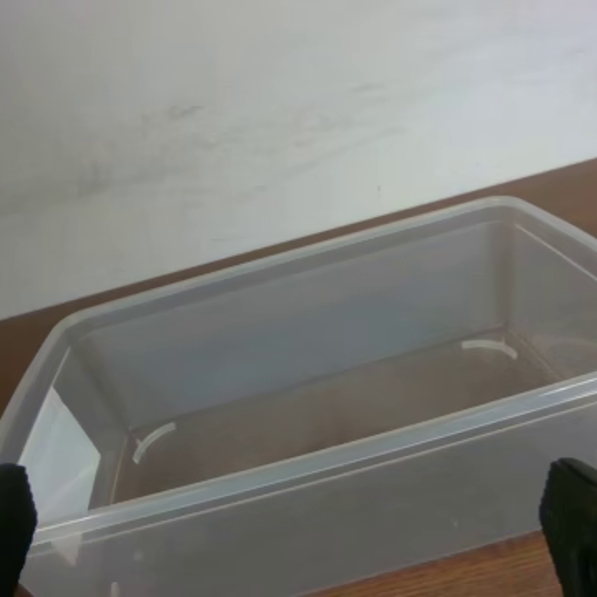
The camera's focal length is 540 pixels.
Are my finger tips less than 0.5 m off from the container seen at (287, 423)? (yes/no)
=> yes
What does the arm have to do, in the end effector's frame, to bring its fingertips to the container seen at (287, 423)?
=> 0.003 m left, 0.165 m down, 0.221 m forward
